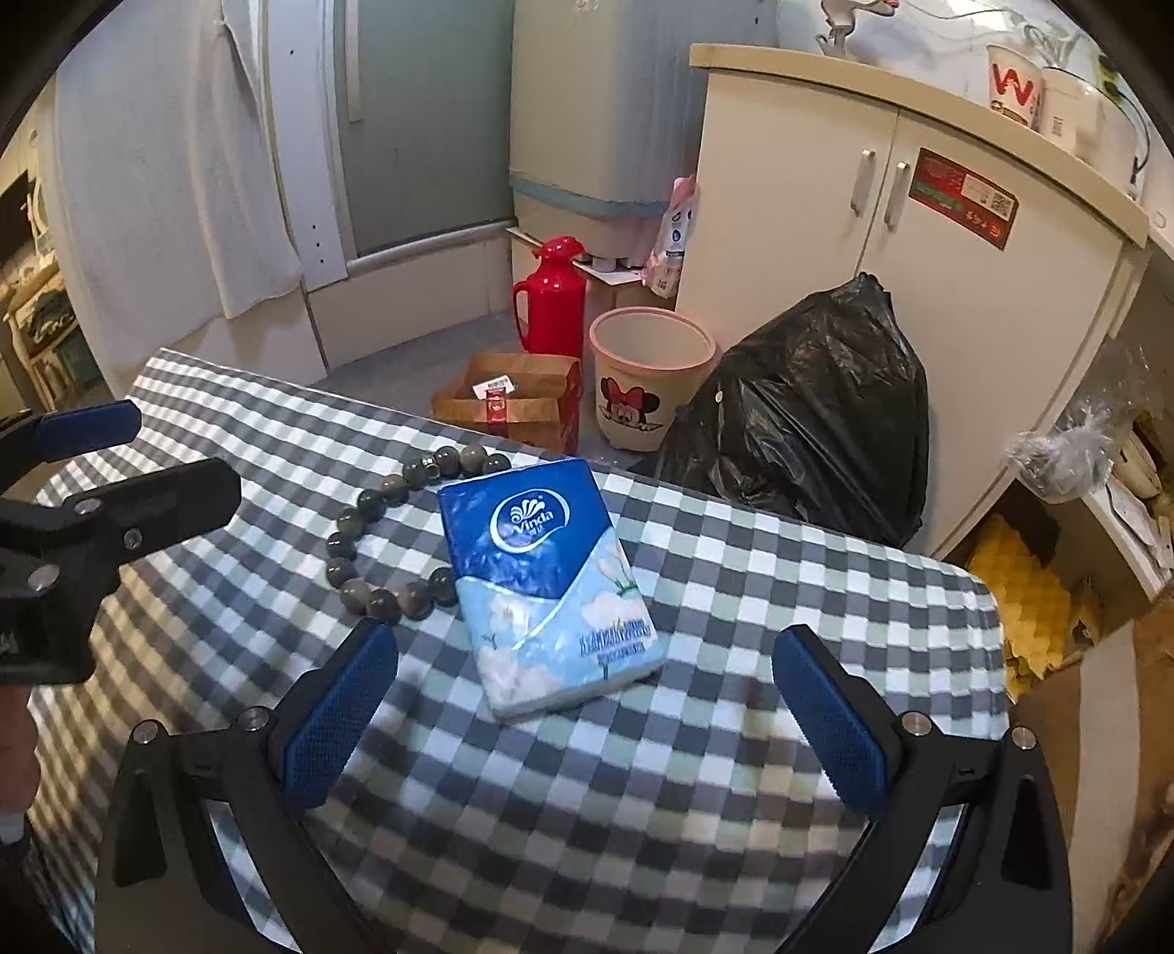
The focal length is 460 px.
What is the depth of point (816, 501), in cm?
53.6
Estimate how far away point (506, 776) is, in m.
0.110
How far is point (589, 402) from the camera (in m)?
0.970
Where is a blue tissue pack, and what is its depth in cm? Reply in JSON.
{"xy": [552, 604], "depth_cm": 12.3}
